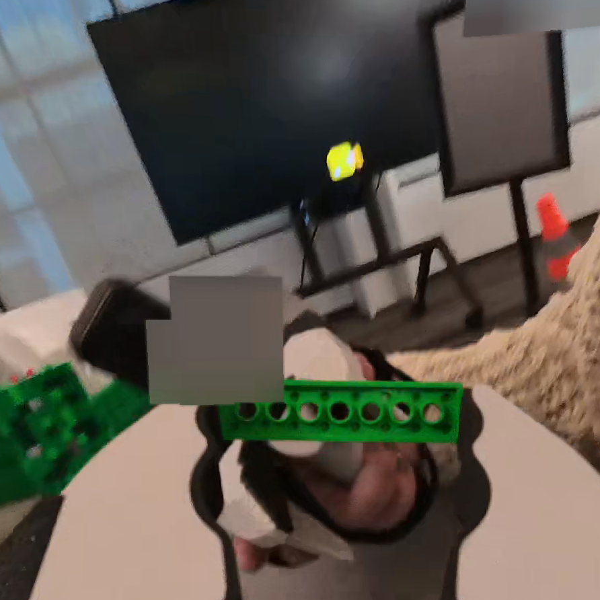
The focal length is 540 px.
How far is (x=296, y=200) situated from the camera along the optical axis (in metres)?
2.969

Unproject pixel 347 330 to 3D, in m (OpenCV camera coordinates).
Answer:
(0.345, 0.248, 3.824)

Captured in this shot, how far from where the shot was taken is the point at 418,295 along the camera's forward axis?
3525 millimetres

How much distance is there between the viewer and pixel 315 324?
0.221 meters

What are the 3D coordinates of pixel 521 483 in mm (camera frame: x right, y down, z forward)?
(38, 32, 86)

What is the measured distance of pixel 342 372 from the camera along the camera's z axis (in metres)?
0.173

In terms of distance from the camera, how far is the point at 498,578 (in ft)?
0.221

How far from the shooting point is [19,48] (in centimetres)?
402.3

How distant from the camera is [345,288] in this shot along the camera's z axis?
434.3 centimetres

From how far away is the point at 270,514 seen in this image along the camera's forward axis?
154 mm

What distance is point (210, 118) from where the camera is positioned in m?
2.858
